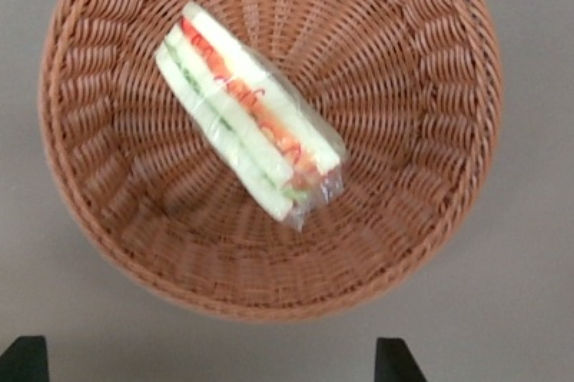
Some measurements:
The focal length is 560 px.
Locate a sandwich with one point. (246, 116)
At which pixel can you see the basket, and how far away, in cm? (103, 33), 35.6 cm
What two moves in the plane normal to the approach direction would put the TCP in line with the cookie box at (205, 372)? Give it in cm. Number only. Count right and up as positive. Not in frame
